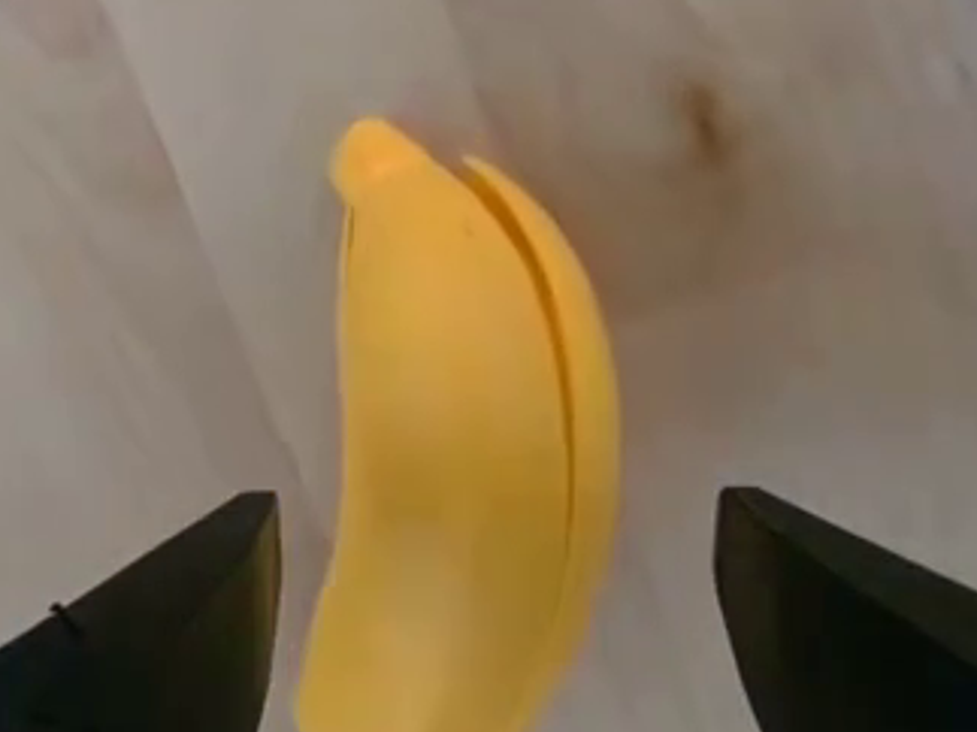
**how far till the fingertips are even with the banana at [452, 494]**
1.4cm.

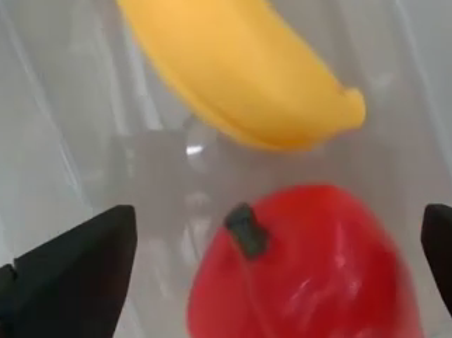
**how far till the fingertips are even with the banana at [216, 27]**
0.8cm.

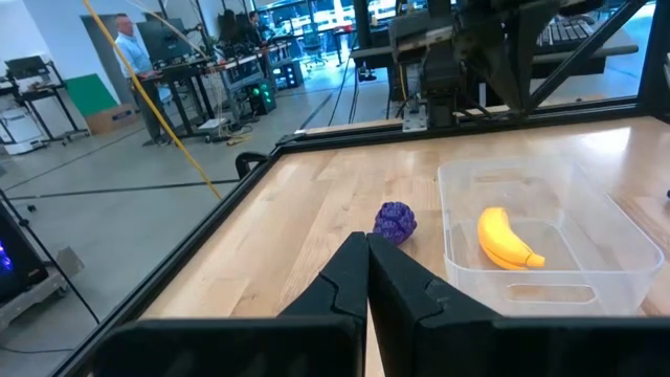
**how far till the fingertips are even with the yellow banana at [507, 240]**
19.4cm.

